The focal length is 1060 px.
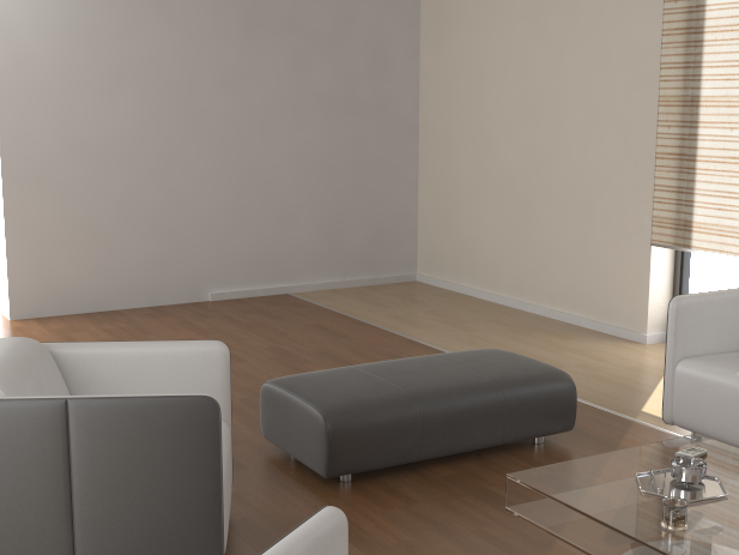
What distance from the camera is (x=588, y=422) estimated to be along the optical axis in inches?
203

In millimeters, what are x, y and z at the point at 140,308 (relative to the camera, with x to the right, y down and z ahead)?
(-1700, 232, 7854)

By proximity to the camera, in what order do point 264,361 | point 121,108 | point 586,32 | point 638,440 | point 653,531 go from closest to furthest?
point 653,531
point 638,440
point 264,361
point 586,32
point 121,108

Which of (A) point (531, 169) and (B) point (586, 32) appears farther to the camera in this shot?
(A) point (531, 169)

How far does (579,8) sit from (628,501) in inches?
179

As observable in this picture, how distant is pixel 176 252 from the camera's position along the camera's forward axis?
7.97 m

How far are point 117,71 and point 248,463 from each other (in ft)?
13.0

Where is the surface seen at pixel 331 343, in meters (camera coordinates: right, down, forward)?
(-0.25, 0.42, 6.77)

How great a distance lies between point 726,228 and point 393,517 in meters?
3.16

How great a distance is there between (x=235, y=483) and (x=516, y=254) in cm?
406

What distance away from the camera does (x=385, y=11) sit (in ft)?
28.1

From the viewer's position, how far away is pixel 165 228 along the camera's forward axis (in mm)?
7902

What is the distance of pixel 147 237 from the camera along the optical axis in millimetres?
7841

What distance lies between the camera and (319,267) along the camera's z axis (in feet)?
28.2

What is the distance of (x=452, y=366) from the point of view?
4.82m

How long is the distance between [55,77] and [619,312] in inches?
164

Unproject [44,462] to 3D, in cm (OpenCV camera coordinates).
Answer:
(-99, 56, 320)

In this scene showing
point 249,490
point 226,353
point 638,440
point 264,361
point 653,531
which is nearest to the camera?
point 653,531

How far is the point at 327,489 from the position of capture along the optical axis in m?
4.25

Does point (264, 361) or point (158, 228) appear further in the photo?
point (158, 228)

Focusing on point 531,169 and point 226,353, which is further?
point 531,169

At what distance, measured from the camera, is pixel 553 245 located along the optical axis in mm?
7514

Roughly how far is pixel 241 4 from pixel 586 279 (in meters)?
3.26
